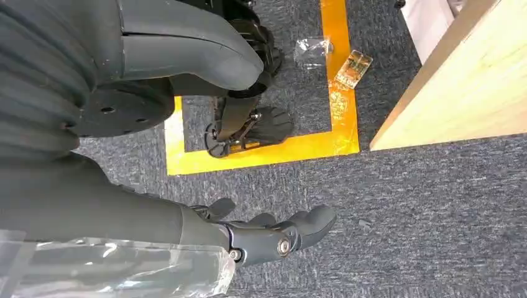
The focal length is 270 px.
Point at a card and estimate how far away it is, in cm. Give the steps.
Location: (353, 66)
Edge pixels: (343, 84), (363, 54)
Apparent size = sqrt((363 - 343)^2 + (84 - 54)^2) = 36 px
Physical size ≈ 8.6 cm
Depth = focal length * physical size / apparent size = 270 * 8.6 / 36 = 64.5 cm
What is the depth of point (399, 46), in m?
0.63
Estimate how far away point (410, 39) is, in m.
0.63
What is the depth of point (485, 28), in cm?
12.3
